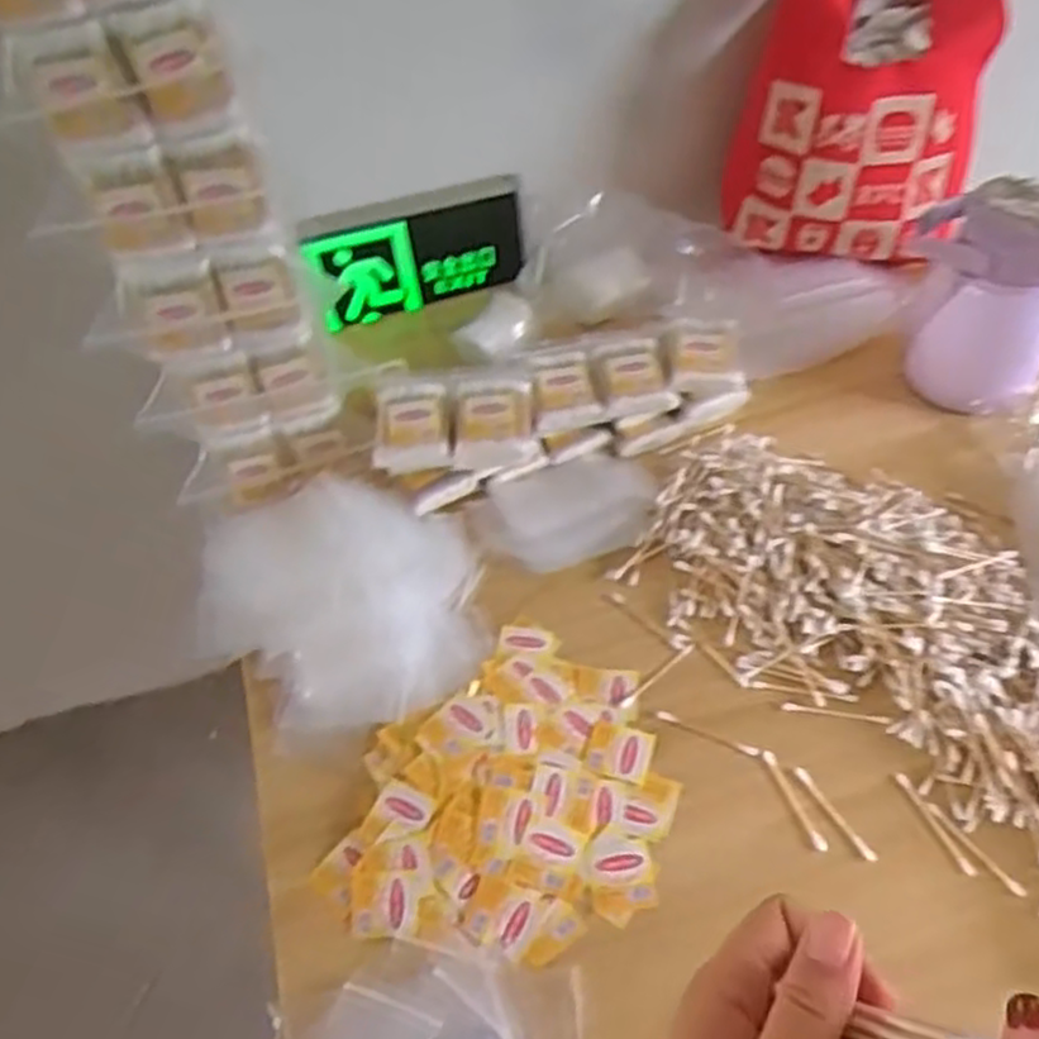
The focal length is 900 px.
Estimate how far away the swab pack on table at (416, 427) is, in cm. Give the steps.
Edges: (410, 379), (410, 474)
Physical size ~ 7.5 cm
Size in pixels = 474 - 379 = 95 px
Distance = focal length * physical size / size in pixels = 900 * 7.5 / 95 = 71.1 cm
